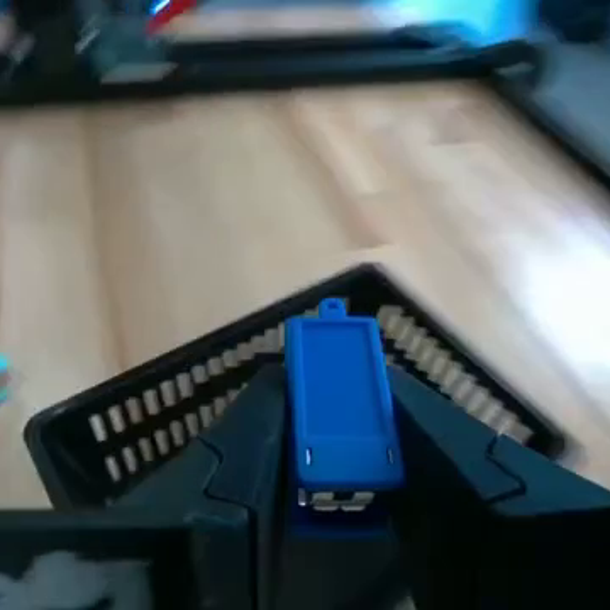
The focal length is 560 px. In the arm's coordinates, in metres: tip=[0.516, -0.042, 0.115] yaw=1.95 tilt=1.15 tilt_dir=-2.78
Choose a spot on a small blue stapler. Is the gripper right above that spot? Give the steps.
Small blue stapler: at (339, 412)
Going straight down, the gripper lands at: (343, 398)
Offset right in the picture: about -0.003 m
Offset up in the picture: about -0.013 m
Picture right, in the arm's axes = (cos(yaw), sin(yaw)) = (cos(1.95), sin(1.95)) = (-0.370, 0.929)
Picture up, in the arm's axes = (-sin(yaw), cos(yaw)) = (-0.929, -0.370)
Move = offset right * picture right + offset up * picture up = -0.003 * (-0.370, 0.929) + (-0.013) * (-0.929, -0.370) = (0.013, 0.002) m
Goal = tip + move = (0.516, -0.042) + (0.013, 0.002) = (0.529, -0.040) m
Distance to move = sqrt(0.013^2 + 0.002^2) = 0.013 m
Lined up (within 0.02 m)? 0.013 < 0.02, so yes
